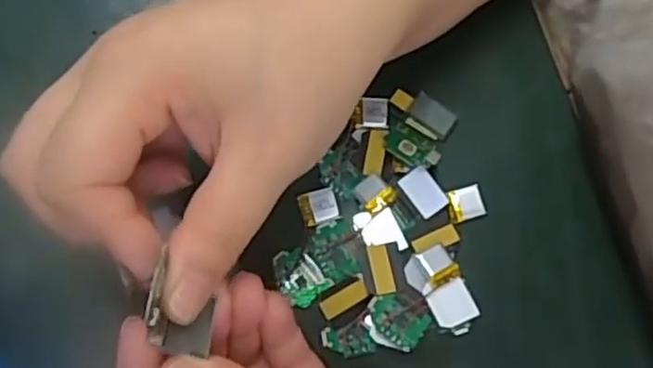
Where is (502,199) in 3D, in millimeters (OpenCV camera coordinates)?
(80, 7, 315)

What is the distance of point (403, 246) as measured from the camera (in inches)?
11.77

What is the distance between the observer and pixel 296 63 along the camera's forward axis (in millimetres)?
207

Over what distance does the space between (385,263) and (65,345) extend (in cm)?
14.1

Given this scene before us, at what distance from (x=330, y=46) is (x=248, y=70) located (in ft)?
0.095

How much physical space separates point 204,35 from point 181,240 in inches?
2.34

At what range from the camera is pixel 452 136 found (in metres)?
0.318

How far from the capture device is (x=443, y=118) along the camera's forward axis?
1.046ft

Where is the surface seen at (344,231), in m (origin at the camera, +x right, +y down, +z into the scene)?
(0.008, 0.021, 0.301)

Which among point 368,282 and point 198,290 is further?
point 368,282

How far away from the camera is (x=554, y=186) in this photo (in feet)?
1.045

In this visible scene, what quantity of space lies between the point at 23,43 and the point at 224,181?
0.186m

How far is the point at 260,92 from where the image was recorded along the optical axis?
20.1cm

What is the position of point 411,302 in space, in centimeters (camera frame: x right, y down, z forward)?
(3.6, 5.0, 29.2)

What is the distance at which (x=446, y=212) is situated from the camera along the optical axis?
12.17 inches

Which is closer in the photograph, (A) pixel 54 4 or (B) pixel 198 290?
(B) pixel 198 290

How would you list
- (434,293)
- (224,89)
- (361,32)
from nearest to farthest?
(224,89) → (361,32) → (434,293)

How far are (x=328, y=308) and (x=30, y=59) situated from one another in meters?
0.185

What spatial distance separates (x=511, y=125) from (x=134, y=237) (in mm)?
198

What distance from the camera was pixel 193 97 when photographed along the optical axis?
19.5cm

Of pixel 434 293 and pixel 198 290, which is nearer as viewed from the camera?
pixel 198 290

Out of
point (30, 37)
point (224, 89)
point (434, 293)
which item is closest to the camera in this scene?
point (224, 89)

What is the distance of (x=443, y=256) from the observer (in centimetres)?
29.7
